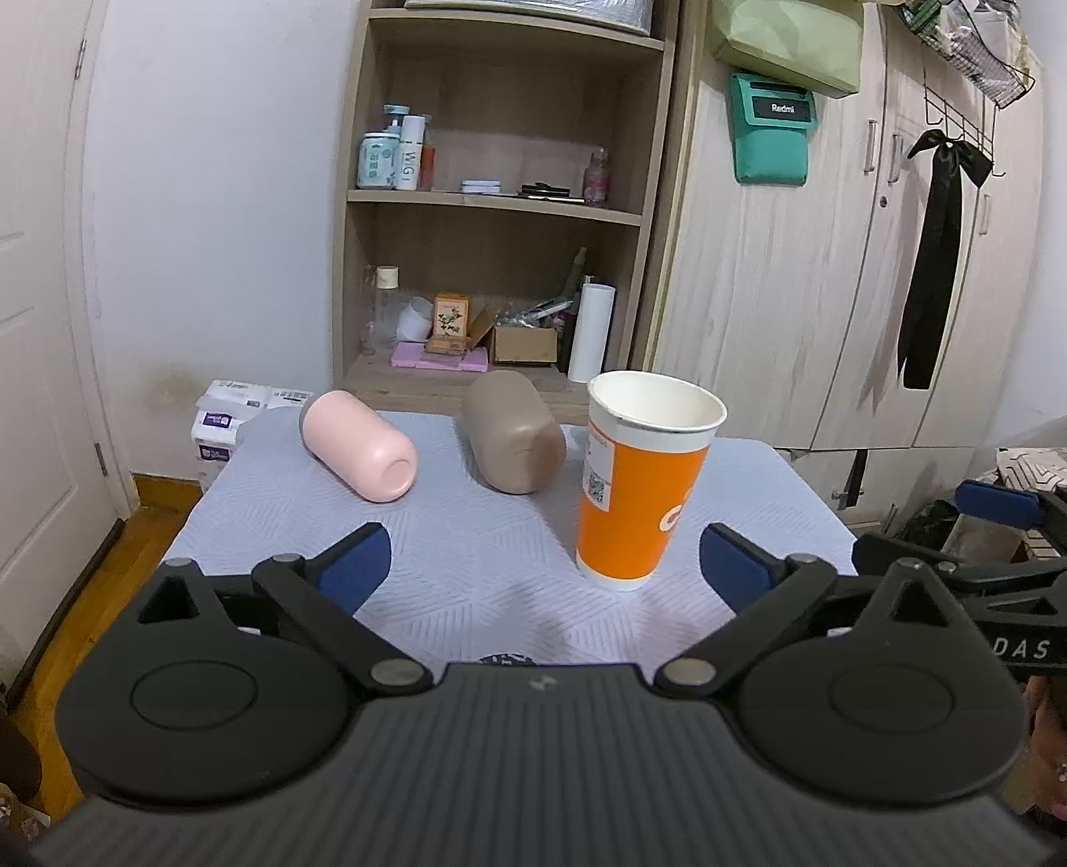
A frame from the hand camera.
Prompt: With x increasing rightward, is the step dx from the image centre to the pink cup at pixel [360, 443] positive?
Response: No.

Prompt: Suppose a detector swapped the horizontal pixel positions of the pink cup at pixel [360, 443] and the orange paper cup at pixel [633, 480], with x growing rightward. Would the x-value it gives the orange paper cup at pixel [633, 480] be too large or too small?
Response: Too small.

